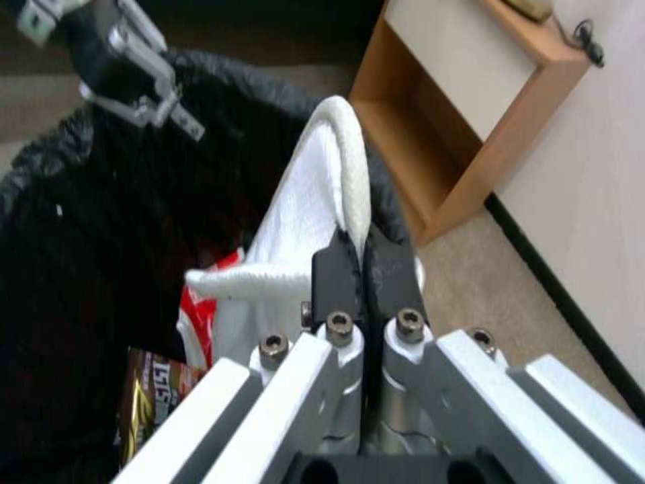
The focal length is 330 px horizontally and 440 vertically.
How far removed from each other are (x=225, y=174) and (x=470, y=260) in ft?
2.760

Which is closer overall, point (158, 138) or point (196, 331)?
point (158, 138)

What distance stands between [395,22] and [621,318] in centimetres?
85.8

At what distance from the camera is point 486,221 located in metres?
1.082

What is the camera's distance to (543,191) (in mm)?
983

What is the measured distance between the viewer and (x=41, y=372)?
0.722 feet

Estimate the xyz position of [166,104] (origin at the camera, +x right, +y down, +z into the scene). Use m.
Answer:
(-0.122, -0.080, 0.253)

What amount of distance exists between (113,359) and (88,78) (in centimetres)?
17.0

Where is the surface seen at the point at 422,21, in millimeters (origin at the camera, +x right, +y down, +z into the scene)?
(229, -382, 751)

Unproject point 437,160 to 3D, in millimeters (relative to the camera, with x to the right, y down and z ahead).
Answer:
(351, -189, 1011)

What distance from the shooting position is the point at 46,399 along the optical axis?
0.736 ft

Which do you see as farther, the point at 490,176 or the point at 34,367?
the point at 490,176

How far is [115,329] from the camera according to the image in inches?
11.17

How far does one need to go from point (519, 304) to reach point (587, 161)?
1.115 feet

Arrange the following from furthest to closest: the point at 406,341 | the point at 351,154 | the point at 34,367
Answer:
the point at 34,367, the point at 351,154, the point at 406,341

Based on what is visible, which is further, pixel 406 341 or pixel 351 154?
pixel 351 154

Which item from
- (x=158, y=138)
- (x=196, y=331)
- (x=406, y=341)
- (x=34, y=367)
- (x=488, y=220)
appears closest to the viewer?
(x=406, y=341)

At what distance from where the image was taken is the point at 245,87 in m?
0.256

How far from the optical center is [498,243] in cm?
105.1

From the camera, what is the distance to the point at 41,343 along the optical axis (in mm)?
219

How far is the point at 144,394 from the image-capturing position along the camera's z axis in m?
0.279

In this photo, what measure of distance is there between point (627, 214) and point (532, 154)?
0.254 metres

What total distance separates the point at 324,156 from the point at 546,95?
0.775m
